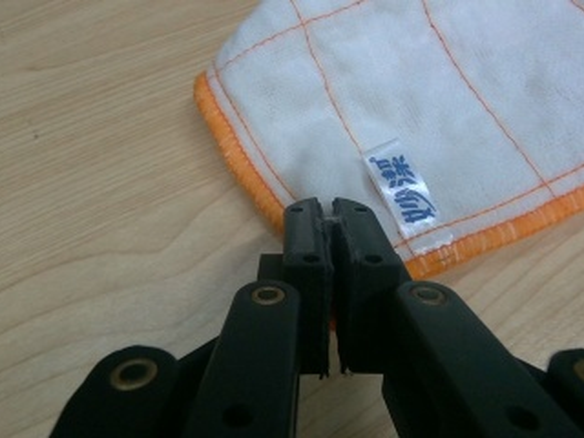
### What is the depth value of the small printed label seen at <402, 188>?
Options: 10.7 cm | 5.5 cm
10.7 cm

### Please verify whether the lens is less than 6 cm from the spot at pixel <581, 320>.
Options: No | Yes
No

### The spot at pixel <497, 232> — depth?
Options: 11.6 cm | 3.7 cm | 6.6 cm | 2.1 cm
11.6 cm

